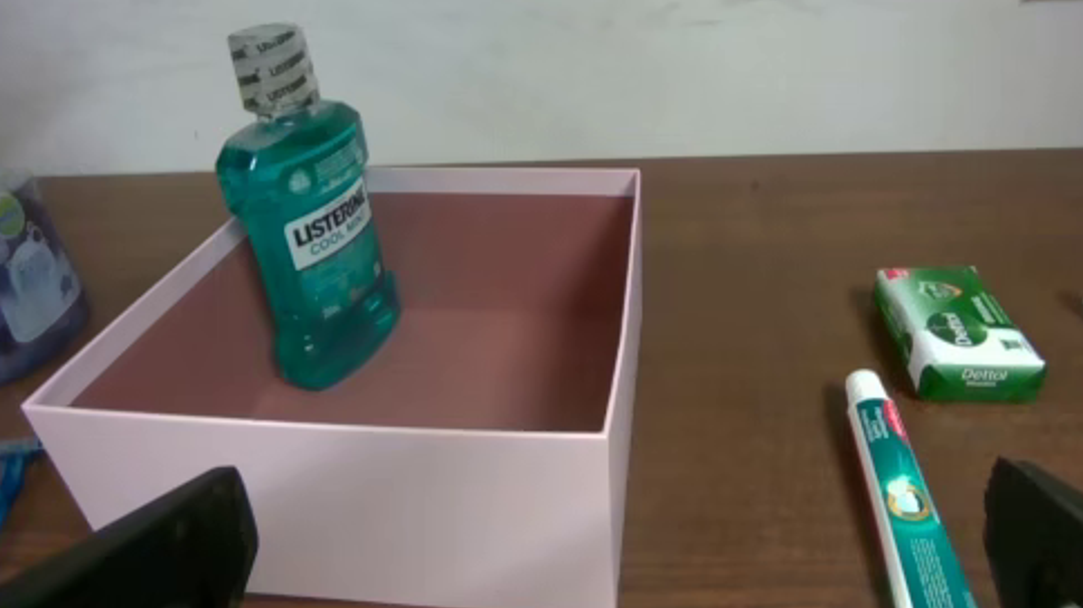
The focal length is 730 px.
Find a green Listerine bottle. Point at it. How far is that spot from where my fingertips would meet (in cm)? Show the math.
Where the fingertips would meet: at (598, 507), depth ≈ 9.5 cm
Green Listerine bottle: at (296, 155), depth ≈ 31.8 cm
Ahead = object depth - fingertip depth = 31.8 - 9.5 = 22.3 cm
Right of the fingertips ≈ -13.3 cm
Down from the fingertips ≈ -7.2 cm
Straight-line distance = √(ahead² + right² + down²) = √(22.3² + (-13.3)² + (-7.2)²) = 26.9 cm
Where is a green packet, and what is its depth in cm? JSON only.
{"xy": [972, 358], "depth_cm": 34.0}
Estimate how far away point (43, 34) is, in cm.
58.2
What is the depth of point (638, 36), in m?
0.582
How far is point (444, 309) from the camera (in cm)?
43.4
